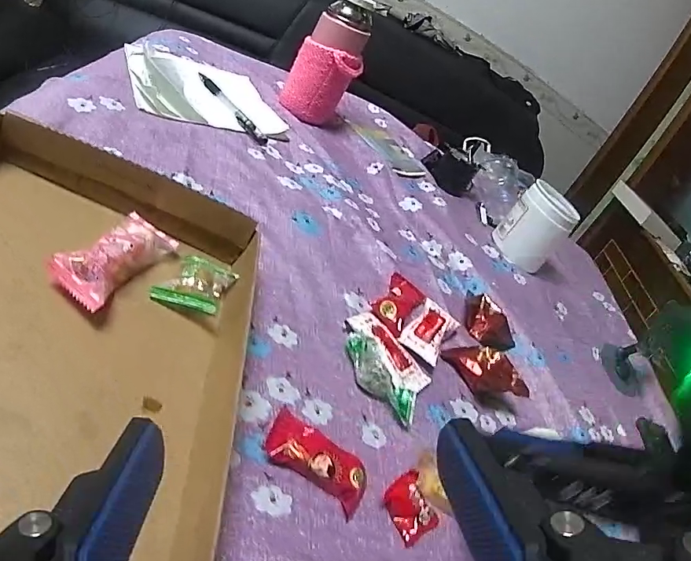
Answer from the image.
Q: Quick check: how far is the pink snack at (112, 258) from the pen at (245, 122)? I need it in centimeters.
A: 31.4 cm
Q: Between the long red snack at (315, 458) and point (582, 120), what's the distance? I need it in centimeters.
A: 206.8 cm
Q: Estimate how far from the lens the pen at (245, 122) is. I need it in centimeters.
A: 51.3 cm
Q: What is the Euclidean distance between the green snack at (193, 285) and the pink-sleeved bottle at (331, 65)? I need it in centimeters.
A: 40.4 cm
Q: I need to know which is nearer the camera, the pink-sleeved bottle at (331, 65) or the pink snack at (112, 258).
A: The pink snack
